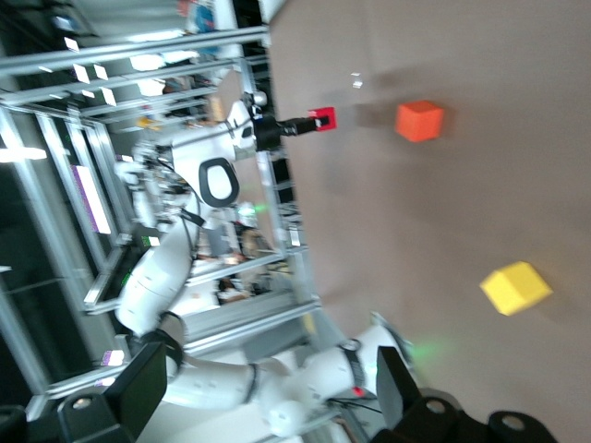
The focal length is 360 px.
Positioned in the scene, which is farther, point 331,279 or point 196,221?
point 331,279

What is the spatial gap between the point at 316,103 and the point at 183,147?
1.772 ft

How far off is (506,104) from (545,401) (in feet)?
1.455

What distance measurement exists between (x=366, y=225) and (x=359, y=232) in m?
0.056

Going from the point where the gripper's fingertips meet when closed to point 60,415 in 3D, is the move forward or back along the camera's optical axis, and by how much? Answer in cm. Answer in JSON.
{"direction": "back", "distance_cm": 6.2}

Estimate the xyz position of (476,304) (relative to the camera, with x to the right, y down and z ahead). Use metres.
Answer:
(0.314, 0.143, 0.626)

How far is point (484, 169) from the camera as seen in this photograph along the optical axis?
0.529 meters

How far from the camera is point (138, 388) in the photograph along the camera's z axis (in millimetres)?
123

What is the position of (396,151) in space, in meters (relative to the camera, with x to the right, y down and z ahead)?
(0.203, -0.146, 0.733)

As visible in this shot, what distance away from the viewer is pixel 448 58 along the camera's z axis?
0.535 metres

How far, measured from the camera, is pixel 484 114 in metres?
0.501

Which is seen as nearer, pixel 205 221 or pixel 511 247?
pixel 511 247

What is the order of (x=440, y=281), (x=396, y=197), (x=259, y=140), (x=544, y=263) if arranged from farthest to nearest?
1. (x=396, y=197)
2. (x=440, y=281)
3. (x=259, y=140)
4. (x=544, y=263)

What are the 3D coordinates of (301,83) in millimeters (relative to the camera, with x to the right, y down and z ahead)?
(11, -443, 1131)

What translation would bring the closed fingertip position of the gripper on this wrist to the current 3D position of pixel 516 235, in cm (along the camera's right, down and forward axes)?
(32.2, -4.1, 34.1)

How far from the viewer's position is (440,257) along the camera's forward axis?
2.258 feet

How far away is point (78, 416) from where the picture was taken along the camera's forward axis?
10.0 centimetres

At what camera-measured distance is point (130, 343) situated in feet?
2.356

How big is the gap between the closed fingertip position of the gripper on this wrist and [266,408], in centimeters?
78.8

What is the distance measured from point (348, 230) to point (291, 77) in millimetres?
560

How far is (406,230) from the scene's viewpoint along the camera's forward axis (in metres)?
0.779

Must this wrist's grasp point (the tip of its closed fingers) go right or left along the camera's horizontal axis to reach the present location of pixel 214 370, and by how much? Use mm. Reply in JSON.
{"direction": "left", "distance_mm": 181}

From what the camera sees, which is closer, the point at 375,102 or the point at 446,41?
the point at 446,41

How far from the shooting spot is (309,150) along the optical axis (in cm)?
122.5

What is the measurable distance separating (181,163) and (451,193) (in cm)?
47.7

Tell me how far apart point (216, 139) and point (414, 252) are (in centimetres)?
47.1

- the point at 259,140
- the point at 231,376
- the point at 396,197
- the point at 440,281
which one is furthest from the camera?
the point at 231,376
